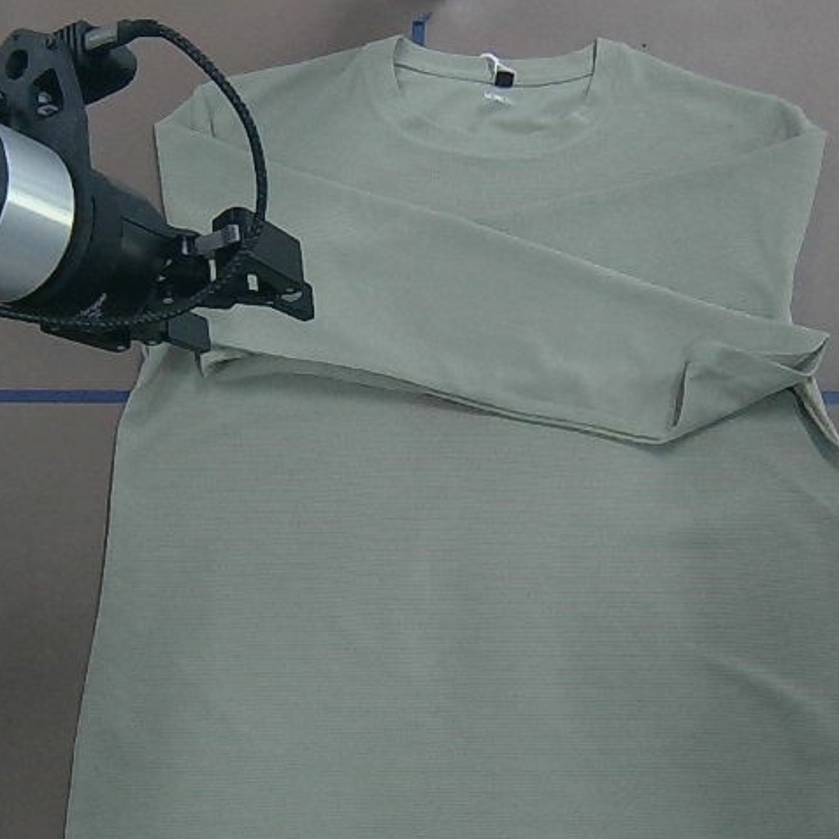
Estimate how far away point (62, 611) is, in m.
0.839
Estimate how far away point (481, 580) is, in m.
0.848
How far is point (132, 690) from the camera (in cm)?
81.7
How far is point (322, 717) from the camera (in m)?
0.815
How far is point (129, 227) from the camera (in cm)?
58.0
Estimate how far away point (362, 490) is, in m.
0.869
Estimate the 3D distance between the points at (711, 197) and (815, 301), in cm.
11.7
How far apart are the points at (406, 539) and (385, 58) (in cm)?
41.7
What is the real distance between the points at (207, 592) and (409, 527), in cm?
14.6
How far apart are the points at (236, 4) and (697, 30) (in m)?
0.387
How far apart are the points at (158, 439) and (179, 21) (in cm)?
39.3
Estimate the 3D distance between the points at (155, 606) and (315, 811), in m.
0.178
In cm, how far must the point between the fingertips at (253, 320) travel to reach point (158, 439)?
19.3
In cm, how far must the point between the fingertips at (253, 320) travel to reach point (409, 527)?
20.0
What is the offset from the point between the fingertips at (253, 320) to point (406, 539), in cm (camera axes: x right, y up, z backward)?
8.6, -12.9, -13.2
